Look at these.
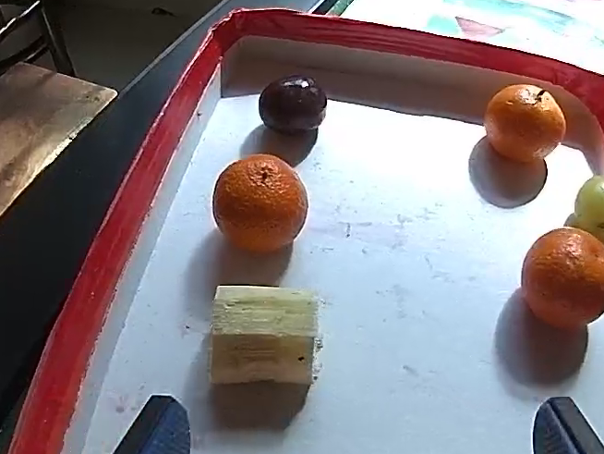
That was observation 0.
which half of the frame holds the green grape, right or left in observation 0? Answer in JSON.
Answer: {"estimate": "right"}
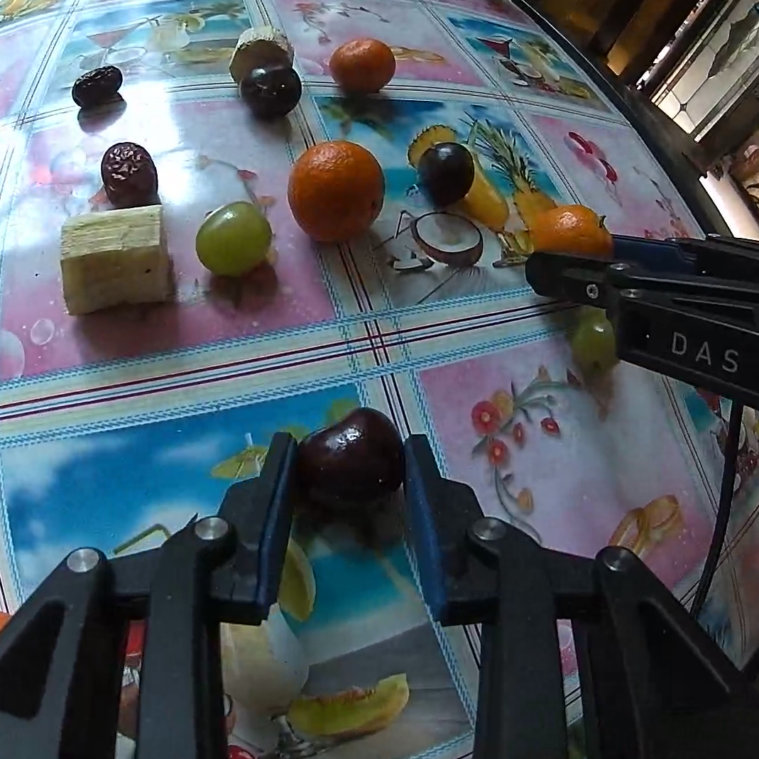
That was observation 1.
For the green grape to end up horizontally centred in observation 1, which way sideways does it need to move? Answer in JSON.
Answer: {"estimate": "right"}
